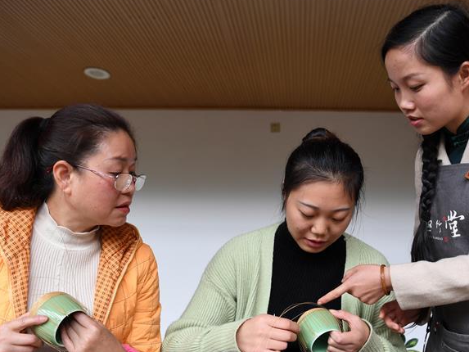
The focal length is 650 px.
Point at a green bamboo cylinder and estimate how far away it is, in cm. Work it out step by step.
Position in the image: (54, 316)
Opposite edges: (44, 341), (64, 292)
Size in pixels = √((64 - 44)² + (341 - 292)²) = 53 px
Actual size ≈ 7.4 cm
Depth = focal length · actual size / size in pixels = 650 · 7.4 / 53 = 90.8 cm
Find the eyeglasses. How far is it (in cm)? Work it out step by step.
Position in the image: (120, 179)
Opposite edges: (73, 165), (144, 185)
Size in pixels = √((144 - 73)² + (185 - 165)²) = 74 px
Actual size ≈ 13.1 cm
Depth = focal length · actual size / size in pixels = 650 · 13.1 / 74 = 115.1 cm
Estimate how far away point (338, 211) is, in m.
1.139
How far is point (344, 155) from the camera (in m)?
1.180
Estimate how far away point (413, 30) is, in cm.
103.5
